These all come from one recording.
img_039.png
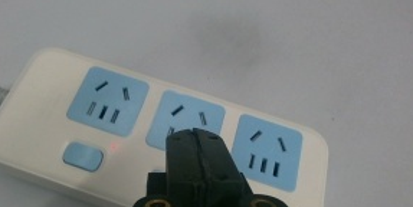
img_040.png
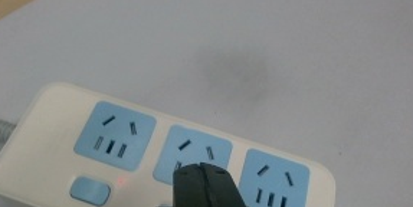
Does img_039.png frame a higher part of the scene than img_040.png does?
No
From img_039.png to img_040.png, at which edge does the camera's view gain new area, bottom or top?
Top
